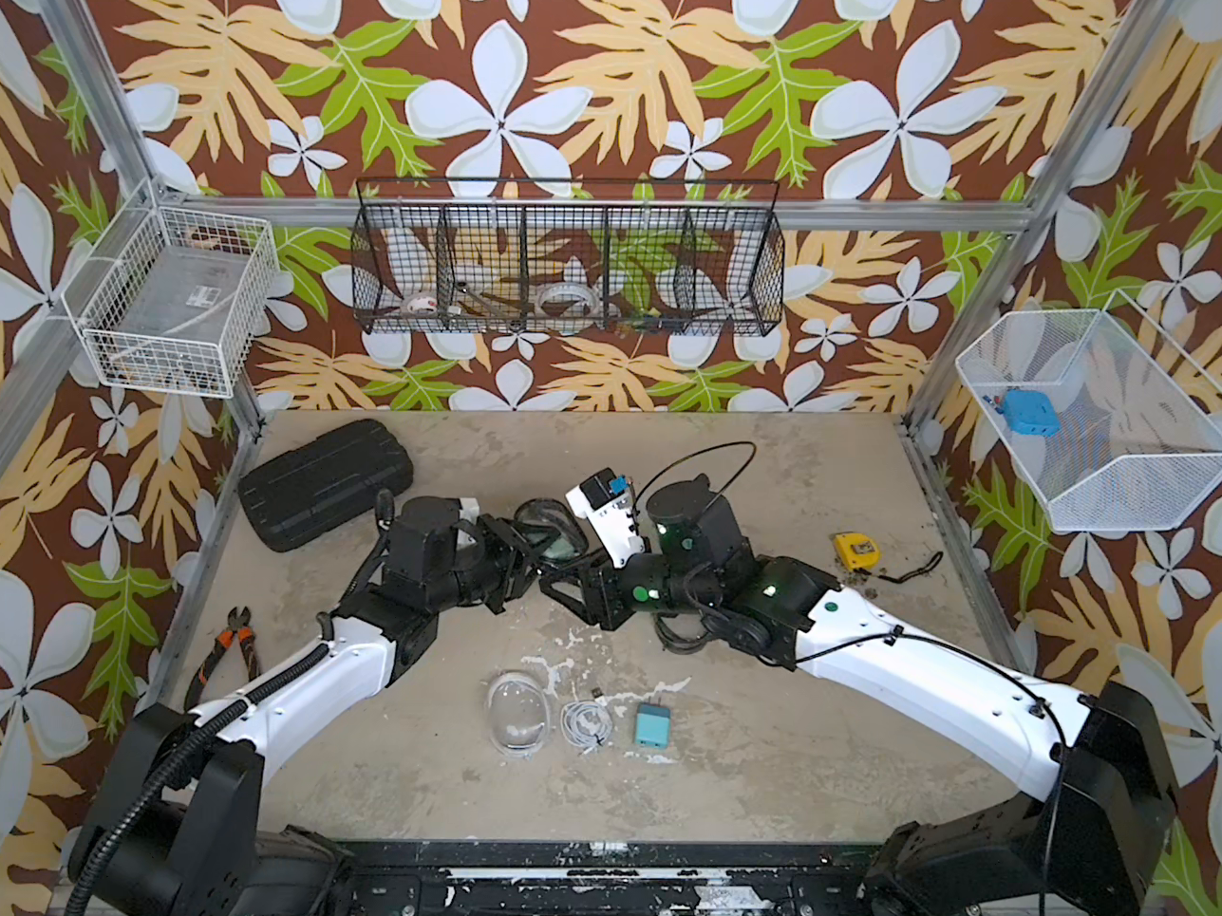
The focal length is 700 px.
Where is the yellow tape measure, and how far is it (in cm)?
(857, 552), 103.1 cm
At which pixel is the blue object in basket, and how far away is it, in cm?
(1025, 411), 87.2 cm
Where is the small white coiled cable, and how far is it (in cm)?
(589, 724), 89.1 cm
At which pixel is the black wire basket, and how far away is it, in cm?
(446, 257), 98.5 cm
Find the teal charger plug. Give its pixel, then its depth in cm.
(653, 724), 87.3 cm
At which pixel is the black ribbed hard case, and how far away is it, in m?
(362, 462), 1.098 m
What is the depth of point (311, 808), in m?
0.828
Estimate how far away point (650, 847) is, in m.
0.822
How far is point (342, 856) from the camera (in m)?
0.658
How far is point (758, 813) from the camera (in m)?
0.825
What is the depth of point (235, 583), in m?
1.032
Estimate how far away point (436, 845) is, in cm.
82.2
